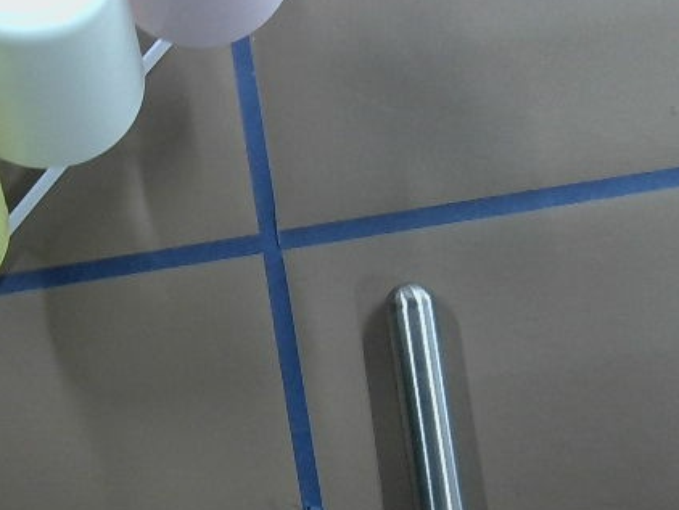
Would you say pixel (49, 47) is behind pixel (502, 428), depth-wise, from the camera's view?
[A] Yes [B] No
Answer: B
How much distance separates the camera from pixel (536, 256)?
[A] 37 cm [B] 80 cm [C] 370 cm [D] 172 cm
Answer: A
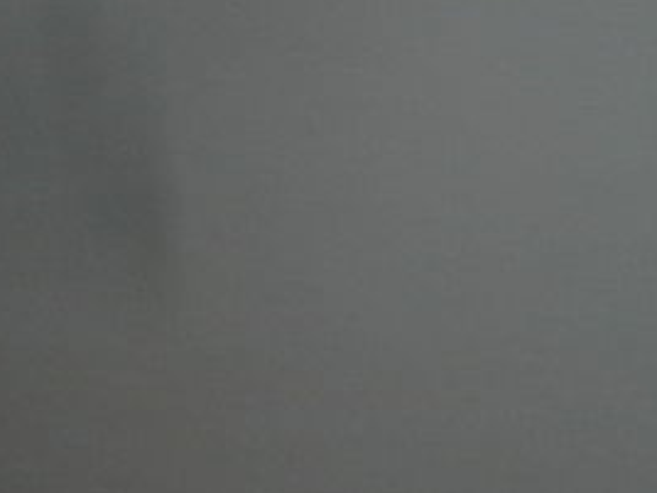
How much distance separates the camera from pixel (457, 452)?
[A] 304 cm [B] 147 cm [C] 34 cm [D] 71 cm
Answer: C
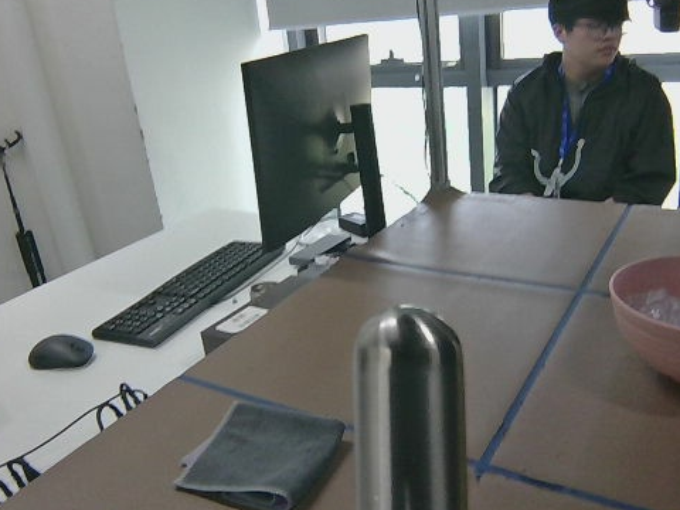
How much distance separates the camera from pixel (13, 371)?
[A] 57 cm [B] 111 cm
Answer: B
